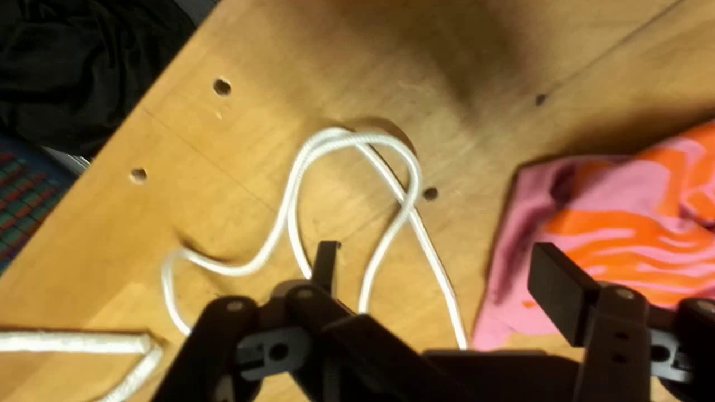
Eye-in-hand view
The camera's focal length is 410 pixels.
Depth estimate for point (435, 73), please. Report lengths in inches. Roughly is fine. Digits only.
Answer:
8
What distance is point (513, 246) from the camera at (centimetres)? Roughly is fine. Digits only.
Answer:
25
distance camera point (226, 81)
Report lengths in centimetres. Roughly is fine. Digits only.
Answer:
21
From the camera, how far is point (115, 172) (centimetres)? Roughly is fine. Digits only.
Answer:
24
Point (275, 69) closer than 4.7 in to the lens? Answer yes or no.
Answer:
No
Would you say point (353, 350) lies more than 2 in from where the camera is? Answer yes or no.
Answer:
Yes
